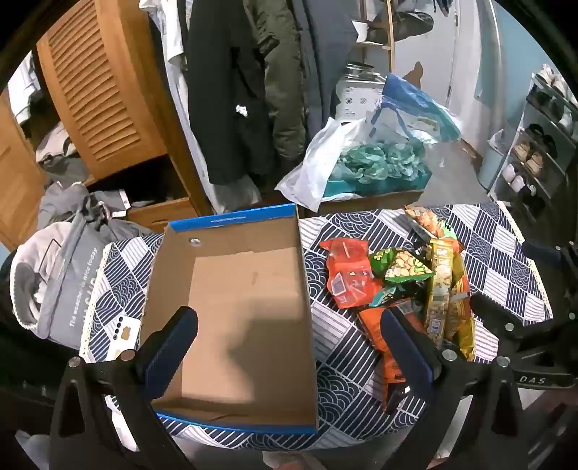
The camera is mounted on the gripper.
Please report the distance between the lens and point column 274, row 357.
Approximately 30.9 cm.

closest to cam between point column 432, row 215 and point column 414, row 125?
Point column 432, row 215.

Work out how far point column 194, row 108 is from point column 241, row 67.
Approximately 15.8 cm.

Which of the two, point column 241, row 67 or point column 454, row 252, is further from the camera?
Point column 241, row 67.

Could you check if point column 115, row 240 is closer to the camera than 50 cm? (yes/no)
No.

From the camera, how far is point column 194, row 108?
Approximately 45.3 cm.

